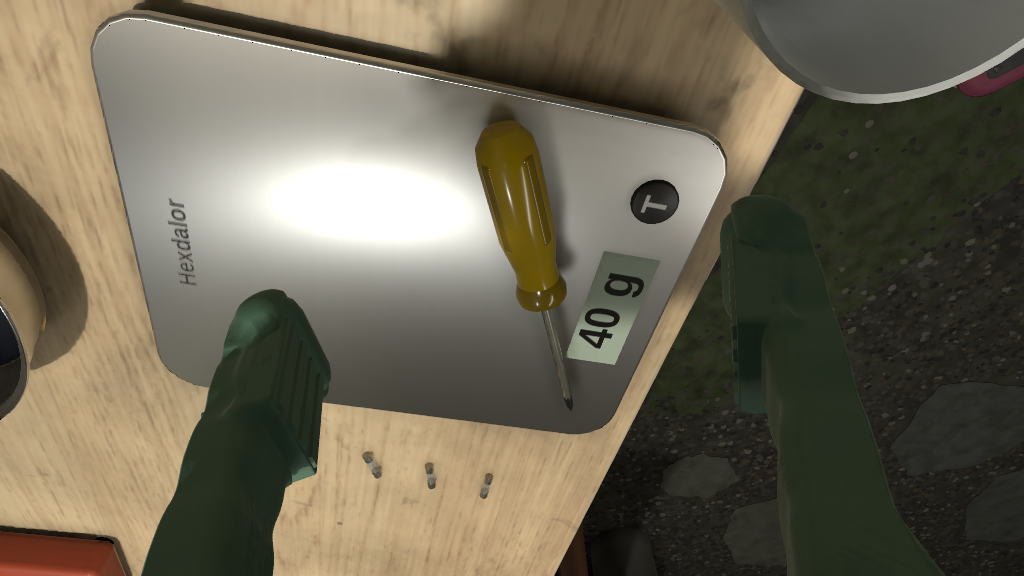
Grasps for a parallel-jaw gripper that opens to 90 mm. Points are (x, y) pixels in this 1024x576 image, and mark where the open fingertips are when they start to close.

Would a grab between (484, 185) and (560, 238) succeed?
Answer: No

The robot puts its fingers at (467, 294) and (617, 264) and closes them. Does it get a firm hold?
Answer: Yes

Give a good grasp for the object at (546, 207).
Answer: [[466, 223], [582, 200]]

